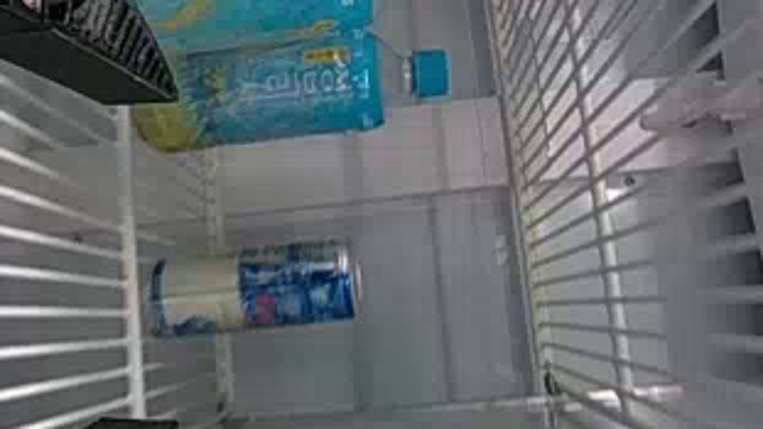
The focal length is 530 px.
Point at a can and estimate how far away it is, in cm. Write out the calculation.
Location: (273, 285)
Edge pixels: (148, 299), (356, 278)
Size in pixels = √((356 − 148)² + (299 − 278)²) = 209 px
Real size ≈ 12.7 cm
Distance from the camera = focal length × real size ÷ size in pixels = 530 × 12.7 ÷ 209 = 32.2 cm
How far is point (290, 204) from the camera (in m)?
0.498
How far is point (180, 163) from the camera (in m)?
0.450
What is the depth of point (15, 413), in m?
0.494
